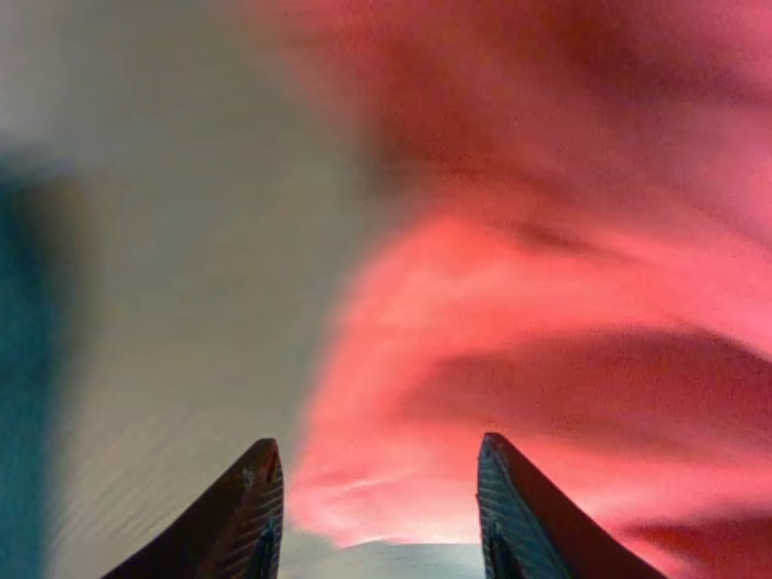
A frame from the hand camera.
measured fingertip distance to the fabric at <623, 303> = 67 millimetres
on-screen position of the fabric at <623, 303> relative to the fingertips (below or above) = above
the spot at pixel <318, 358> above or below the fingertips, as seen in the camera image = above
